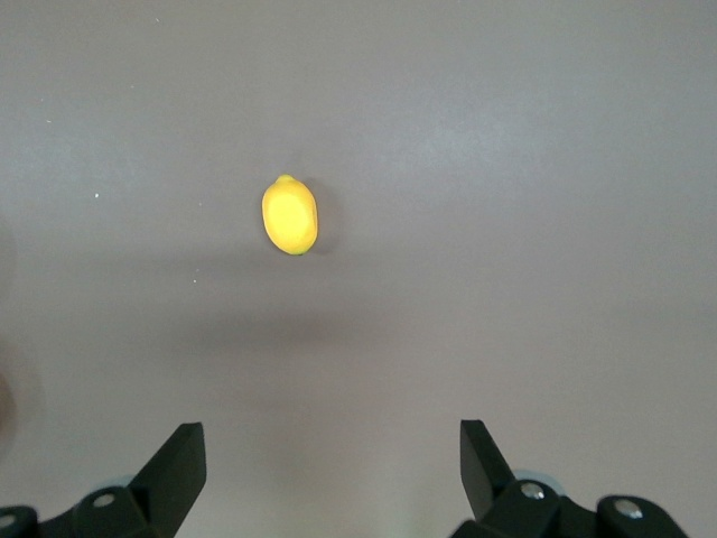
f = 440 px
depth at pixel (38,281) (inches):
22
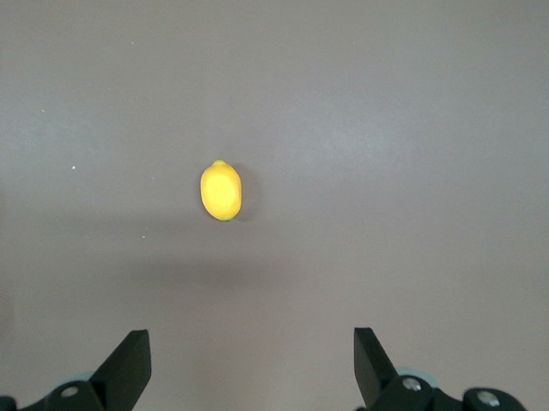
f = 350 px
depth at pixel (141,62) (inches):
21
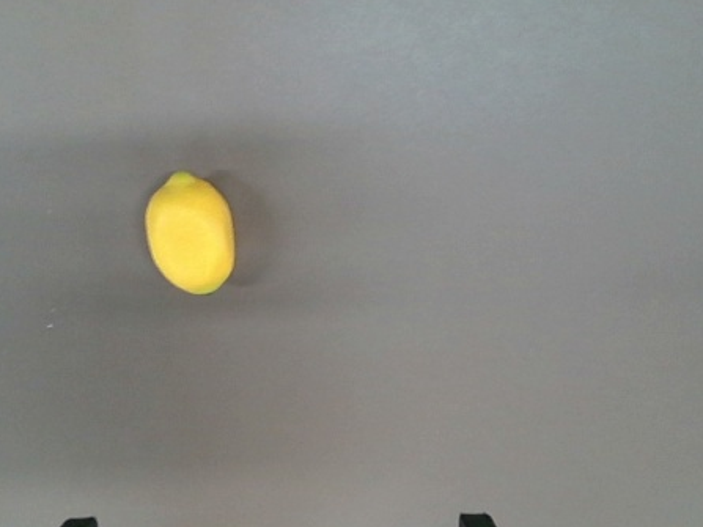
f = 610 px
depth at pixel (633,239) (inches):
20
